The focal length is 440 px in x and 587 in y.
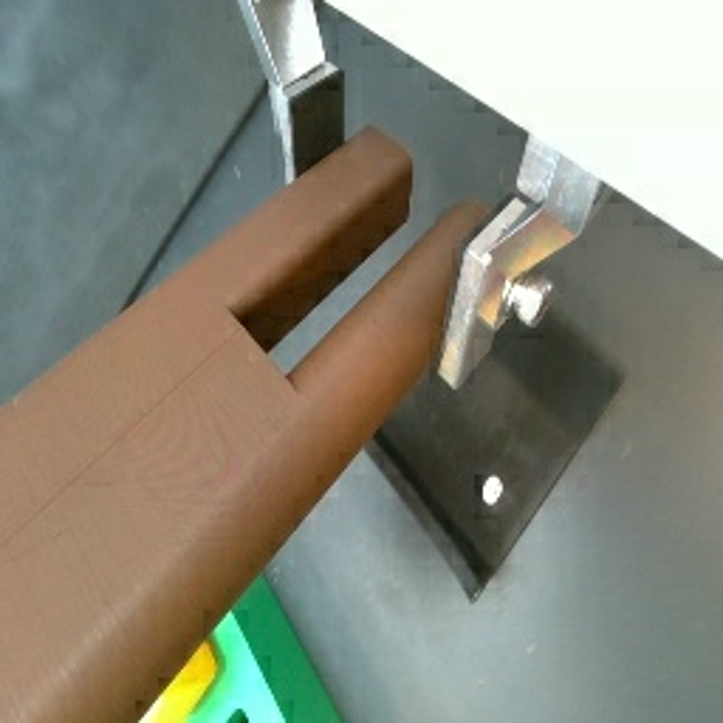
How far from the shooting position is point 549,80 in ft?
0.225

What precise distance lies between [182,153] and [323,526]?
0.861 feet

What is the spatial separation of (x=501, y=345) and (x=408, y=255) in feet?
0.459

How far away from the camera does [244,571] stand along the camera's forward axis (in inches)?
3.83

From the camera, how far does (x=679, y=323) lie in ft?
0.788

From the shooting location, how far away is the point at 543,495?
0.243 metres

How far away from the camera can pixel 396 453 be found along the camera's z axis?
0.277m

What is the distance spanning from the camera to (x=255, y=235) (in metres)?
0.132

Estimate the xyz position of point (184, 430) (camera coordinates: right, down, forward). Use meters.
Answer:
(-0.038, 0.011, 0.101)

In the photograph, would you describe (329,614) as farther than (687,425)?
Yes

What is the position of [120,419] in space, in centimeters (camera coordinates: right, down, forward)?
(-5.3, 0.9, 10.1)

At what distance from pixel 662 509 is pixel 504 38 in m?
0.229

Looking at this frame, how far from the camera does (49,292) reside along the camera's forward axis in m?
0.374

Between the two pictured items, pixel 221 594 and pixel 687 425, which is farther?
pixel 687 425

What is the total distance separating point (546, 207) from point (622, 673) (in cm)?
20.9

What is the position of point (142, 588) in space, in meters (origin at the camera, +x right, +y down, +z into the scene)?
(-0.041, 0.032, 0.085)

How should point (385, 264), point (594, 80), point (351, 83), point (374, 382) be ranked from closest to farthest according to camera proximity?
point (594, 80)
point (374, 382)
point (385, 264)
point (351, 83)

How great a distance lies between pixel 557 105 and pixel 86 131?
0.393 meters

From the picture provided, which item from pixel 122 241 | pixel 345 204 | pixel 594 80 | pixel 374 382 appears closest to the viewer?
pixel 594 80

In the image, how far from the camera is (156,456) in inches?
3.83

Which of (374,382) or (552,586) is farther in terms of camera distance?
(552,586)

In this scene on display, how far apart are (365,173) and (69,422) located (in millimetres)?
103

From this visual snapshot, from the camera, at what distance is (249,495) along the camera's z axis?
0.317 ft
